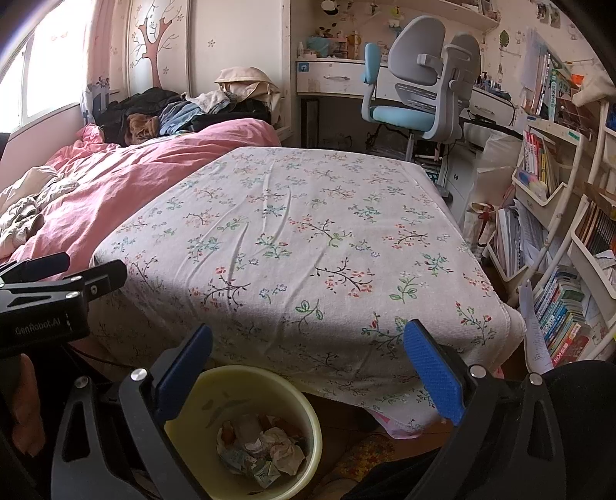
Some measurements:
**Question:** Pick the farther one: point 498,325 or the trash at 261,446. Format: JSON
**Answer:** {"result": "trash at 261,446"}

**Question:** If I drew a straight line from the trash at 261,446 to point 294,214, how long would it be? Report lengths in m. Format: JSON
**Answer:** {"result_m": 0.429}

**Question:** How much distance separates the camera from point 185,213? Report lengths in m. Format: JSON
**Answer:** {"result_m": 0.310}

**Question:** How much farther than point 313,229 is point 241,390 from the camera? Report lengths in m. Format: JSON
**Answer:** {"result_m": 0.064}

**Question:** Along the camera's viewing axis, how much farther is point 447,112 than point 376,222? Report lengths in m. Format: JSON
**Answer:** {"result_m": 0.299}

**Question:** From point 313,229, how far is point 498,325? Report lengths in m. Format: JSON
**Answer:** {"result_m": 0.227}

